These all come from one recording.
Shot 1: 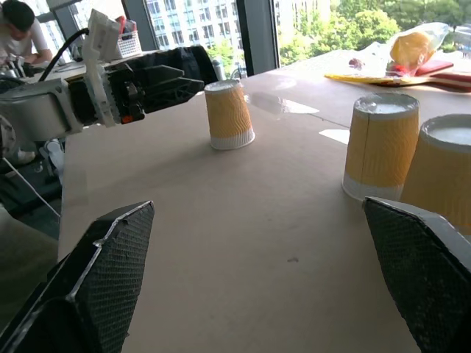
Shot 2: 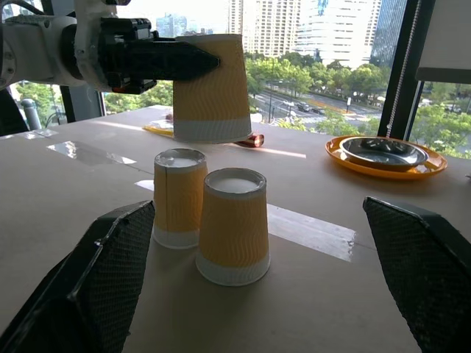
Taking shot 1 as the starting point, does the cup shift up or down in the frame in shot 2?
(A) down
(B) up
(A) down
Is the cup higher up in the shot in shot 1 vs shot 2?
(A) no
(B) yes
(B) yes
